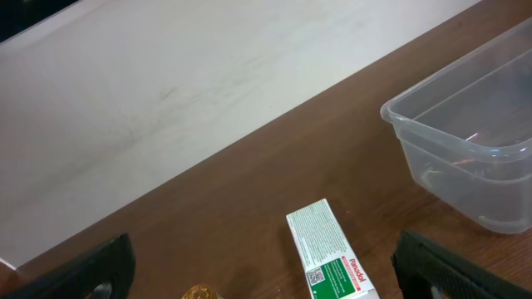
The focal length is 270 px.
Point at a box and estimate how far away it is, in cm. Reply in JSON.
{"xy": [335, 273], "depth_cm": 23.3}
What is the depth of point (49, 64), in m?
0.495
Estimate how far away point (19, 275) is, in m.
0.597
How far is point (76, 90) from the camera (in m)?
0.521
